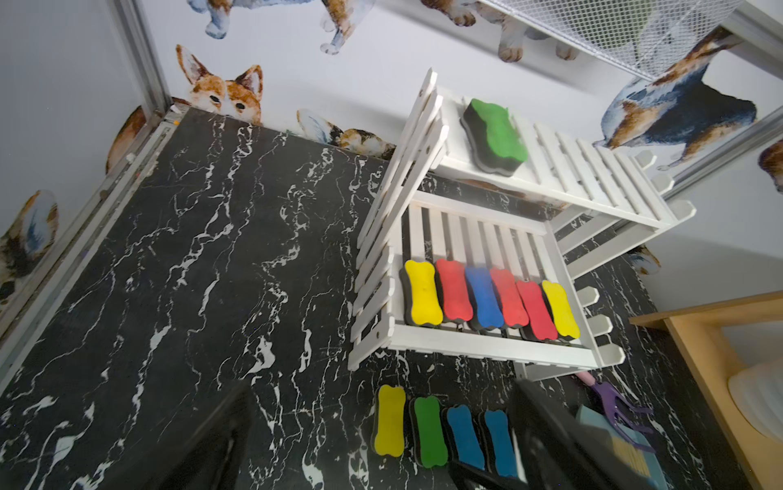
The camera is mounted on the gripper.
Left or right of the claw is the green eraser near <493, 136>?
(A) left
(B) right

(B)

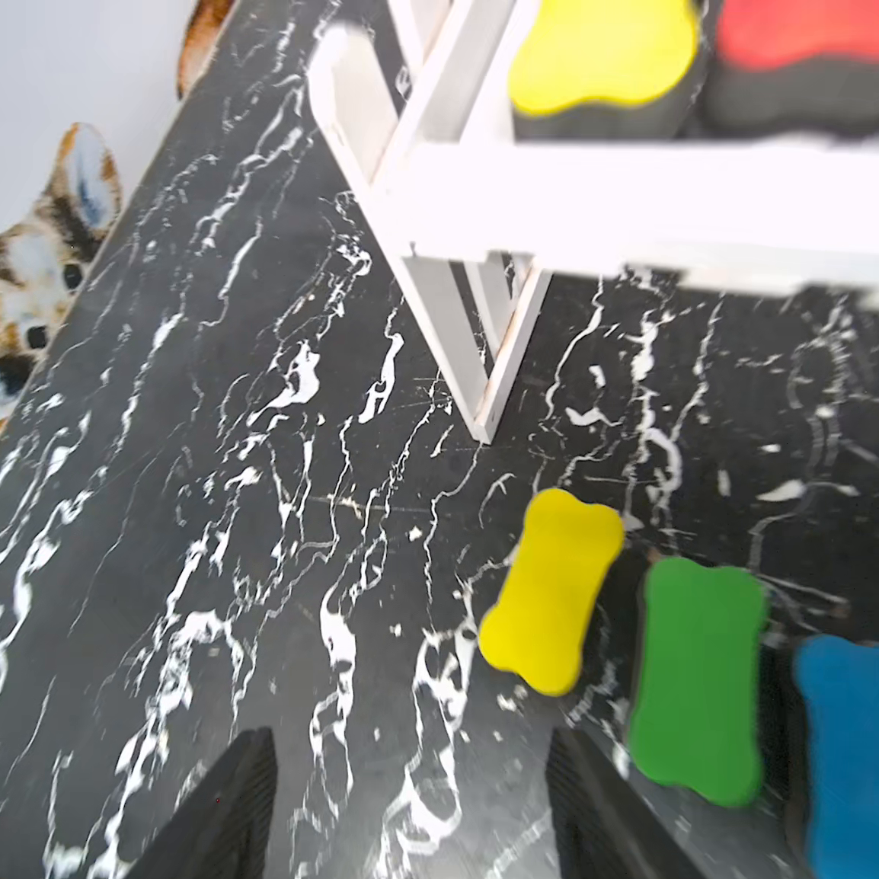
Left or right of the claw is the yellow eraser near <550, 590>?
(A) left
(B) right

(B)

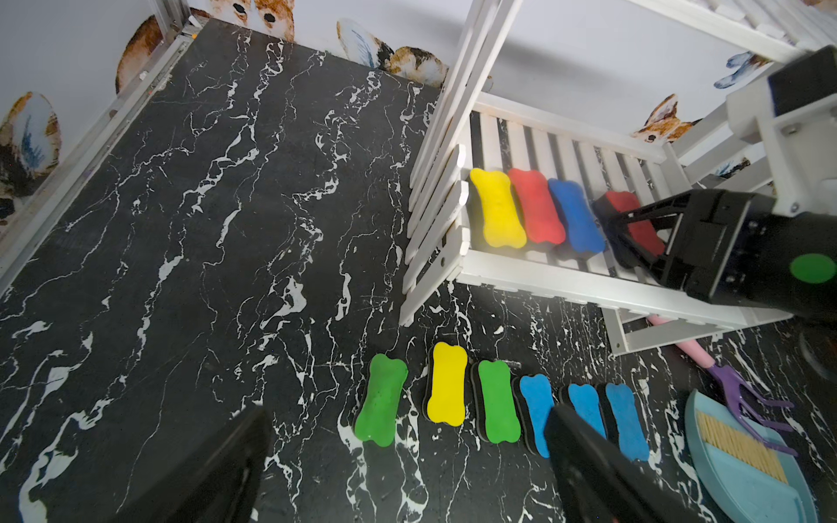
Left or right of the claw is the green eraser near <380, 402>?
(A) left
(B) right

(A)

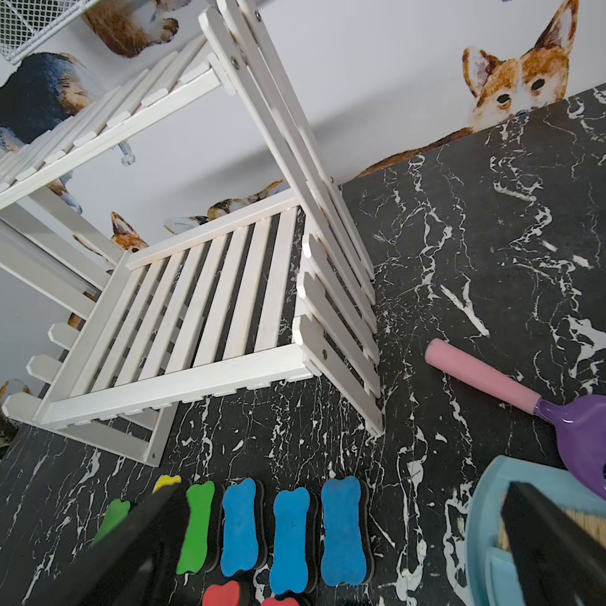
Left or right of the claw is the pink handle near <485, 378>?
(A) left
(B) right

(B)

